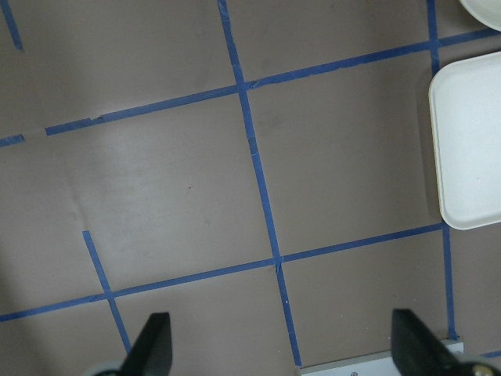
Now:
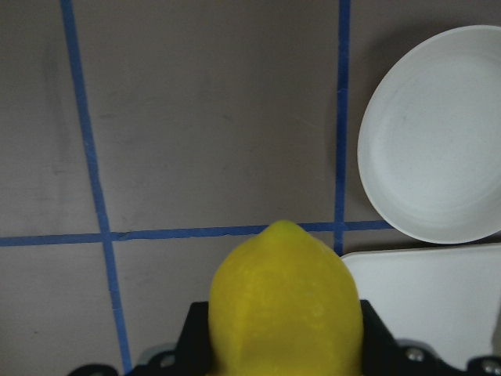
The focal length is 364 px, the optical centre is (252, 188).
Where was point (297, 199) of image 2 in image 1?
[396, 24]
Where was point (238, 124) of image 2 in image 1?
out of view
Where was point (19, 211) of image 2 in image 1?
[170, 74]
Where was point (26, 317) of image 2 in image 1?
[181, 174]
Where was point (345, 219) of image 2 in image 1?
[438, 36]
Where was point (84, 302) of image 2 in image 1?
[228, 152]
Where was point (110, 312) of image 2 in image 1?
[250, 157]
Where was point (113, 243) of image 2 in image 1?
[247, 92]
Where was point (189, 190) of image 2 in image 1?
[305, 31]
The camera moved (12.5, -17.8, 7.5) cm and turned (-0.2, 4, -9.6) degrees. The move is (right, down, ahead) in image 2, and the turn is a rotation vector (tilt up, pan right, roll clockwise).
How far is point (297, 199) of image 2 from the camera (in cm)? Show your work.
Match in image 1: (396, 24)
Lens distortion: small
With the camera's turn undone = (396, 24) rotated by (0.2, -4, 9.6) degrees = (392, 50)
Parallax in y = 50 - 199 = -149 px
Pixels from centre = 50 - 188 = -138 px
Depth = (focal length × move down - pixels from centre × move ahead) / parallax = (364 × (-17.8) - (-138) × 7.5) / (-149) = (-6479.2 - (-1035)) / (-149) = -5444.2 / (-149) = 36.5 cm
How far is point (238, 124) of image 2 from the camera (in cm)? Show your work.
Match in image 1: out of view, so can't triangulate
Estimated depth ≈ 34.2 cm
